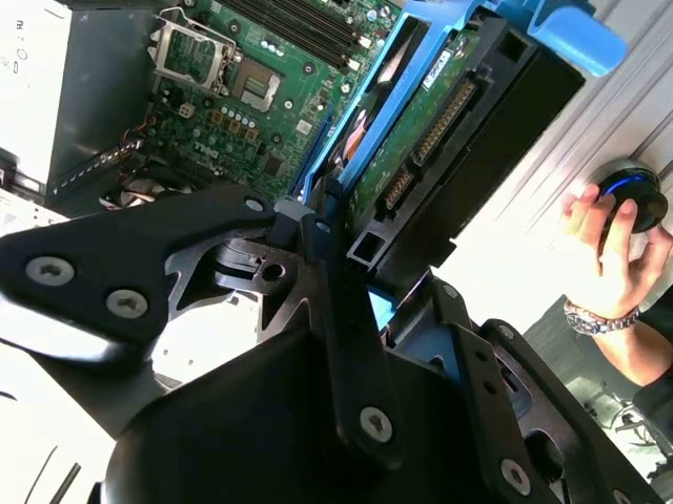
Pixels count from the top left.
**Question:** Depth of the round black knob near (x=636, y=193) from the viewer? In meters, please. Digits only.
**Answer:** 0.39

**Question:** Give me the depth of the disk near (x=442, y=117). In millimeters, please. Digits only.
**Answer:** 107

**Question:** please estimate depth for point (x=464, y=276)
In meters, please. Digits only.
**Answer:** 0.51

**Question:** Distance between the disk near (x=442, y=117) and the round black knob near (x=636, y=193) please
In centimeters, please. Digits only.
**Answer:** 39

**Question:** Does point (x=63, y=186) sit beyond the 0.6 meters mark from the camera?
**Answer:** No.

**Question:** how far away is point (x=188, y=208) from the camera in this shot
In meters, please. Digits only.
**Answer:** 0.10

